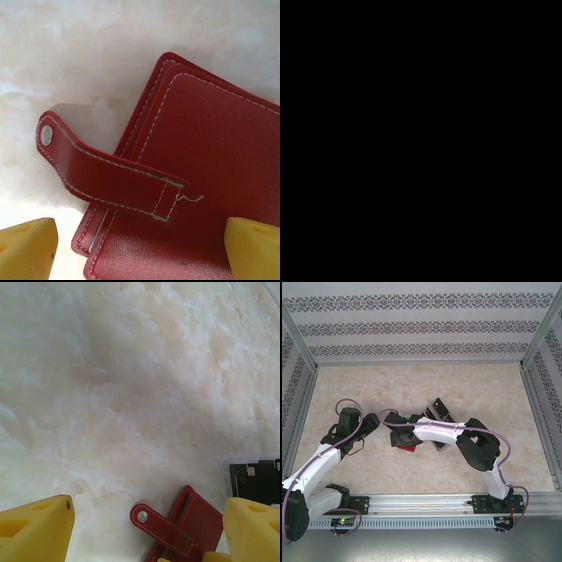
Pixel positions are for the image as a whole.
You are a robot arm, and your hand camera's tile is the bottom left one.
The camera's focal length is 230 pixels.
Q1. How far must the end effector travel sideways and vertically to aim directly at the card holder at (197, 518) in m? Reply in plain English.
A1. In the plane normal to the approach direction, the tool must move to align with the card holder at (197, 518) by 0.053 m right and 0.126 m down.

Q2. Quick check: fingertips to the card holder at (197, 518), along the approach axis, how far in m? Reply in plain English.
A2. In the pointing direction, the distance still to close between the jaws and the card holder at (197, 518) is 0.106 m.

